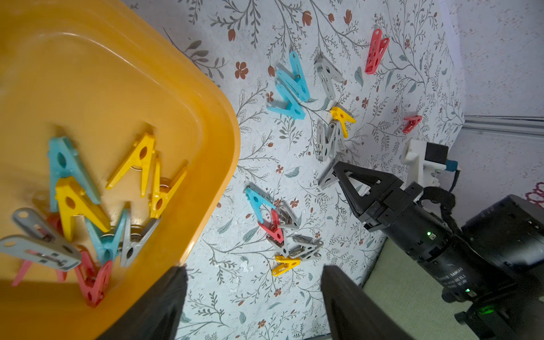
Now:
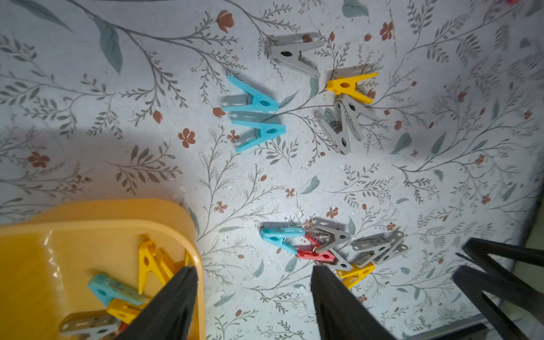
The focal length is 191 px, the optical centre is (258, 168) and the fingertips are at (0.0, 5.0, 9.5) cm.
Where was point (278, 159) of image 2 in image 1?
[285, 137]
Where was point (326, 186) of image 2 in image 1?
[300, 179]
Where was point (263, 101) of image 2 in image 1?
[303, 87]
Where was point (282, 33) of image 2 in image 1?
[327, 56]
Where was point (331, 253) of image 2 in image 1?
[282, 235]
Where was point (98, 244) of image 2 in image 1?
[92, 103]
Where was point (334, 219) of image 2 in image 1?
[293, 209]
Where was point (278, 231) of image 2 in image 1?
[259, 196]
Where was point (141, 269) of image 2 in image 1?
[131, 159]
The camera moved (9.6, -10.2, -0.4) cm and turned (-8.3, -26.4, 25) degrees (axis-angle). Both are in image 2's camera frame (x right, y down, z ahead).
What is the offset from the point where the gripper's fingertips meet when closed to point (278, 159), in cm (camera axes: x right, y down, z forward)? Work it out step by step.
Same point in image 1: (285, 137)
Lens distortion: small
With the camera's turn undone = (285, 137) rotated by (8.3, 26.4, -25) degrees = (361, 67)
Disparity in y = 67 - 159 = -92 px
Pixels from centre = 67 - 168 = -101 px
Depth = (focal length · move down - pixels from centre · move ahead) / disparity = (191 · (-10.2) - (-101) · (-0.4)) / (-92) = (-1948.2 - 40.4) / (-92) = -1988.6 / (-92) = 21.6 cm
Right of the camera = (x - centre x) · depth / focal length = (278 - 258) · 21.6 / 191 = 2.3 cm
Down from the camera = (y - centre y) · depth / focal length = (159 - 168) · 21.6 / 191 = -1.0 cm
Offset = (right, down, depth) - fingertips = (2.3, -1.0, 21.6) - (0.0, 5.0, 9.5) = (2.3, -6.0, 12.1) cm
Between the fingers? no
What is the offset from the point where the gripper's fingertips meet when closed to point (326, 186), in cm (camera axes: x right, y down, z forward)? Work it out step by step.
Same point in image 1: (300, 179)
Lens distortion: small
With the camera's turn undone = (300, 179) rotated by (8.3, 26.4, -25) degrees = (404, 104)
Disparity in y = 104 - 186 = -82 px
Pixels from centre = 104 - 168 = -64 px
Depth = (focal length · move down - pixels from centre · move ahead) / disparity = (191 · (-10.2) - (-64) · (-0.4)) / (-82) = (-1948.2 - 25.6) / (-82) = -1973.8 / (-82) = 24.1 cm
Right of the camera ≈ 8.6 cm
Down from the camera ≈ 2.1 cm
Offset = (right, down, depth) - fingertips = (8.6, 2.1, 24.1) - (0.0, 5.0, 9.5) = (8.6, -2.9, 14.6) cm
Between the fingers? no
